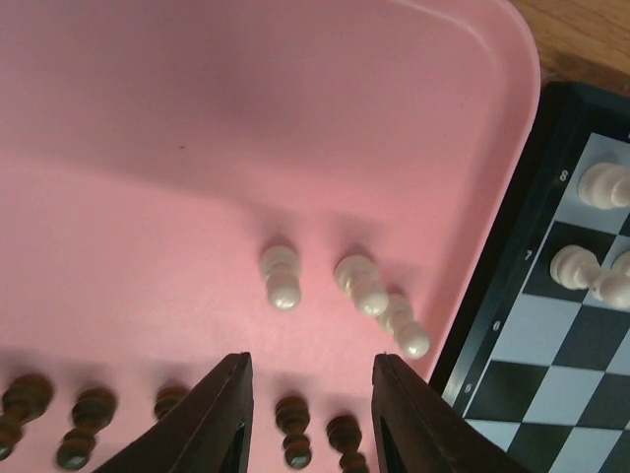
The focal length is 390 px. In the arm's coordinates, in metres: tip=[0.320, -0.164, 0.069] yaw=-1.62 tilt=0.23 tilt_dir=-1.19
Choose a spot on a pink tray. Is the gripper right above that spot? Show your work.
Pink tray: at (178, 133)
Where the gripper would land: (294, 315)
Error right in the picture ≈ -0.033 m
Error up in the picture ≈ 0.054 m
Picture right, in the arm's axes = (cos(yaw), sin(yaw)) = (cos(-1.62), sin(-1.62)) = (-0.049, -0.999)
Picture up, in the arm's axes = (-sin(yaw), cos(yaw)) = (0.999, -0.049)
Move = error right · picture right + error up · picture up = -0.033 · (-0.049, -0.999) + 0.054 · (0.999, -0.049) = (0.056, 0.030) m
Goal = tip + move = (0.320, -0.164) + (0.056, 0.030) = (0.376, -0.134) m
Length of the move = √(0.056² + 0.030²) = 0.064 m
Lined up (within 0.02 m)? 0.064 ≥ 0.02, so no
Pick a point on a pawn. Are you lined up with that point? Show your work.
Pawn: at (27, 398)
Where the gripper would land: (294, 315)
Error right in the picture ≈ -0.094 m
Error up in the picture ≈ -0.036 m
Picture right, in the arm's axes = (cos(yaw), sin(yaw)) = (cos(-1.62), sin(-1.62)) = (-0.049, -0.999)
Picture up, in the arm's axes = (-sin(yaw), cos(yaw)) = (0.999, -0.049)
Move = error right · picture right + error up · picture up = -0.094 · (-0.049, -0.999) + (-0.036) · (0.999, -0.049) = (-0.031, 0.096) m
Goal = tip + move = (0.320, -0.164) + (-0.031, 0.096) = (0.289, -0.068) m
Length of the move = √((-0.031)² + 0.096²) = 0.101 m
Lined up (within 0.02 m)? 0.101 ≥ 0.02, so no
